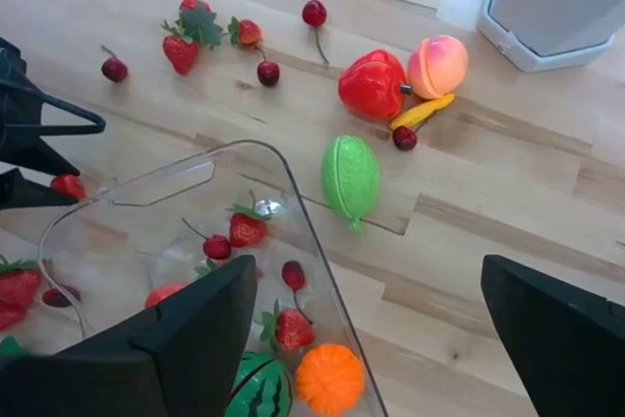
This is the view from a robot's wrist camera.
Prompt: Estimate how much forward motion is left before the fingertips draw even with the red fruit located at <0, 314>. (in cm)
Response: 17.2cm

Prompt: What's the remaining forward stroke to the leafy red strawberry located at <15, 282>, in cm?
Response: 18.3cm

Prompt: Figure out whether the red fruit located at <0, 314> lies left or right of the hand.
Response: left

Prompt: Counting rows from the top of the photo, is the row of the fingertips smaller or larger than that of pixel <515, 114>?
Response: larger

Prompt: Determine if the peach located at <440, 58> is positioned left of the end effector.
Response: no

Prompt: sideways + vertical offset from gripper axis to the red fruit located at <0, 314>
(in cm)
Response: left: 30.7cm, down: 14.6cm

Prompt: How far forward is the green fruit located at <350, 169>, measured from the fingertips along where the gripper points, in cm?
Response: 20.0cm

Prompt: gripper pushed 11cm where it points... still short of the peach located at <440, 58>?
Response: yes

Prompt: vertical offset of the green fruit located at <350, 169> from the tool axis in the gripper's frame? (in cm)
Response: down: 2.5cm

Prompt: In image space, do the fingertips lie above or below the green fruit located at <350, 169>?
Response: below

